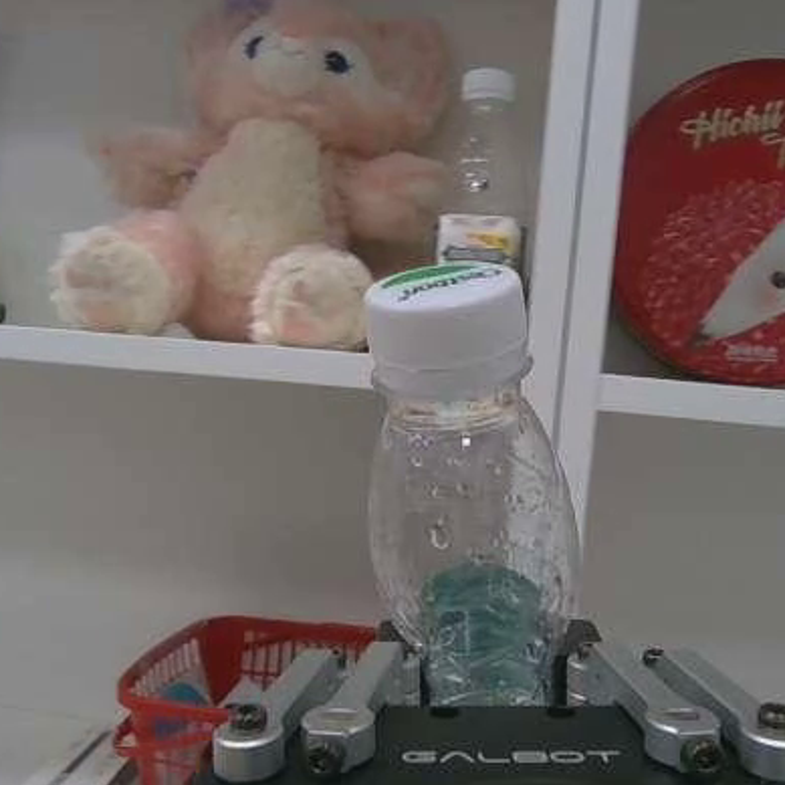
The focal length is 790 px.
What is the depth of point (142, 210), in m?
0.549
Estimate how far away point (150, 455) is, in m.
0.676
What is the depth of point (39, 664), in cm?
71.1
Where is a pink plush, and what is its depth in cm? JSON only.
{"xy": [317, 97], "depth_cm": 52.9}
